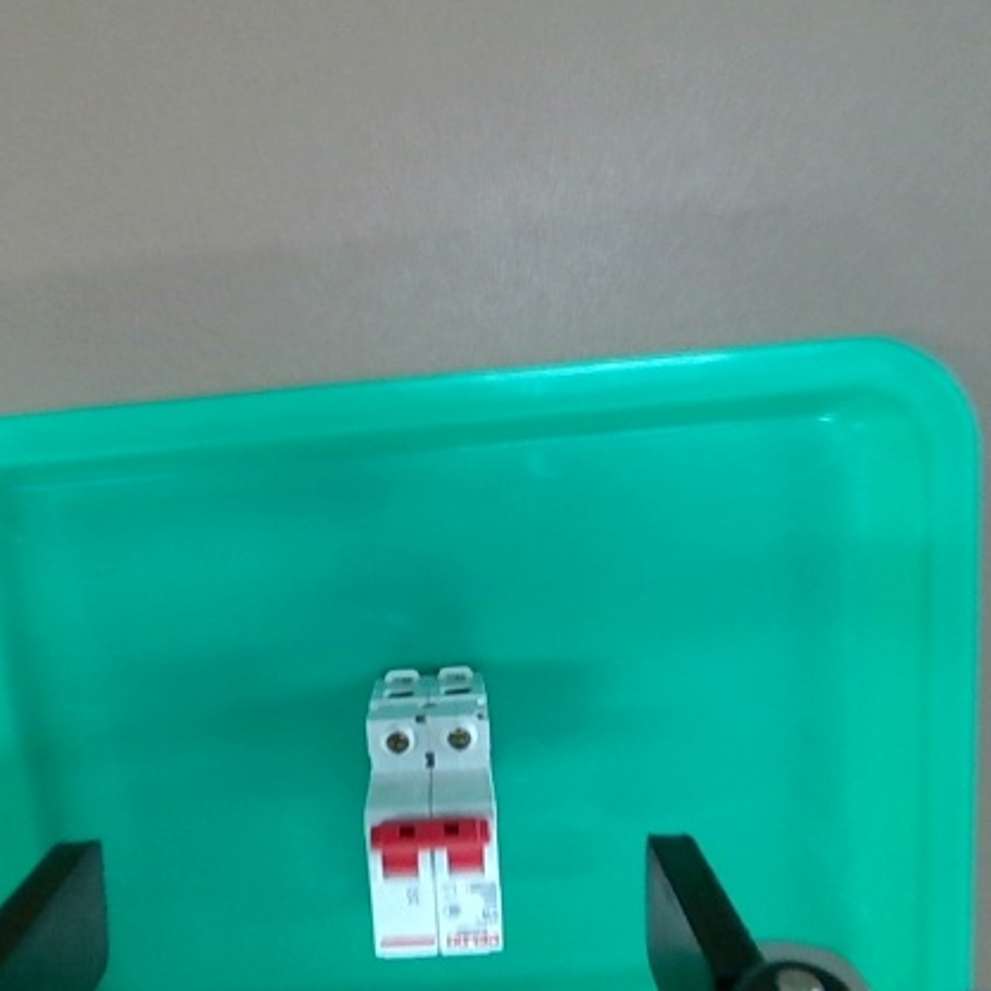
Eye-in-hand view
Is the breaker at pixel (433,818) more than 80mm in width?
no
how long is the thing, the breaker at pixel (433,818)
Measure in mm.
82
